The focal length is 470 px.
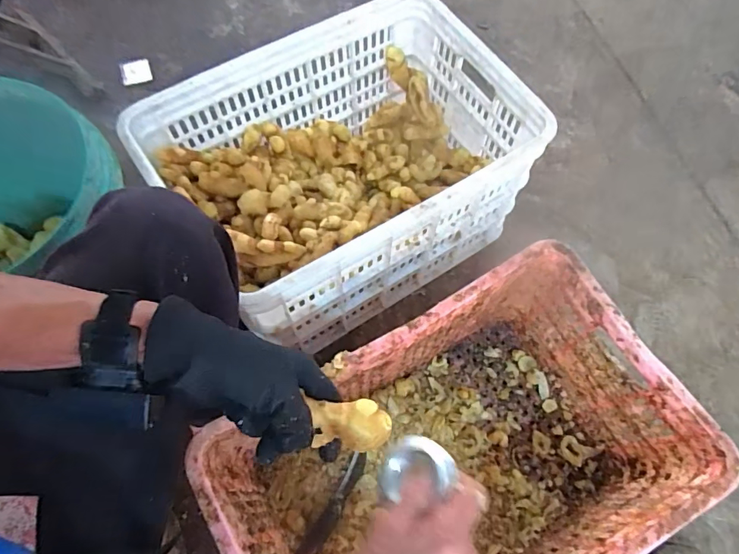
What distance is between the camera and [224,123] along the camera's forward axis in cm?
78.7

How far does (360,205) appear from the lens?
821 mm

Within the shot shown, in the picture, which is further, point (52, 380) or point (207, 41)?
point (207, 41)

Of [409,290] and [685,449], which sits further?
[409,290]

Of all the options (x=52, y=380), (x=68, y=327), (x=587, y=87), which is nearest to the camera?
(x=68, y=327)

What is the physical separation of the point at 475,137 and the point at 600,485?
2.017ft

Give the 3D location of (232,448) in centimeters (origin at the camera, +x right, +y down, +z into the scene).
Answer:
(-16.9, 21.6, 57.9)

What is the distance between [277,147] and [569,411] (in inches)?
25.52

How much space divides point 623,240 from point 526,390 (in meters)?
0.380

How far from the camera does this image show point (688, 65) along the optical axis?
1.101m

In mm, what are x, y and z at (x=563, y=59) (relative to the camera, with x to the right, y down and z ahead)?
(440, -482, 1091)

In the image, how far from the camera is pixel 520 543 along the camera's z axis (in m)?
0.659

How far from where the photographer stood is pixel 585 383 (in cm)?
67.7

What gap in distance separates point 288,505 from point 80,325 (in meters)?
0.454

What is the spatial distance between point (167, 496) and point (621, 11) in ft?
4.506

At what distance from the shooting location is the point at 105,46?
116.9cm

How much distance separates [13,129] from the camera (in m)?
0.690

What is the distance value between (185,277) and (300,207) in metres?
0.353

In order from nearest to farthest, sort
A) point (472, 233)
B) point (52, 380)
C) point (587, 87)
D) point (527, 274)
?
point (52, 380) → point (527, 274) → point (472, 233) → point (587, 87)

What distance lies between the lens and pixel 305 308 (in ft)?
2.210

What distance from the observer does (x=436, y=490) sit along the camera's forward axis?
333mm

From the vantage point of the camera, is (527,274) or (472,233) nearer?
(527,274)

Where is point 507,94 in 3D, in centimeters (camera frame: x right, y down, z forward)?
(21.0, -26.9, 73.0)
